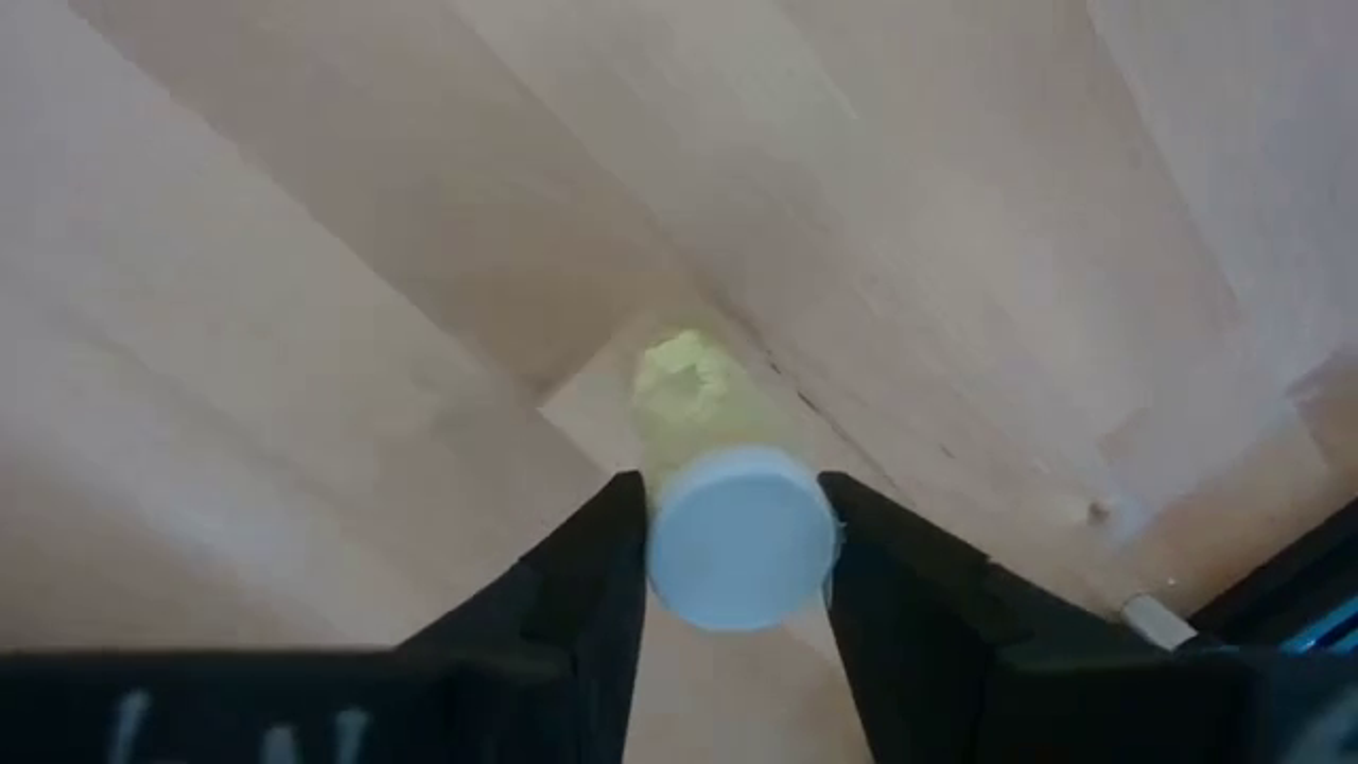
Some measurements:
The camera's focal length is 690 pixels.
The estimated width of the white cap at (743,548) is 0.024 m.
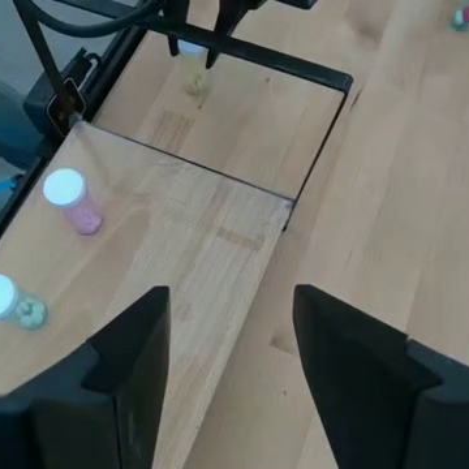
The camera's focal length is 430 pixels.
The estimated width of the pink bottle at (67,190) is 0.021 m.
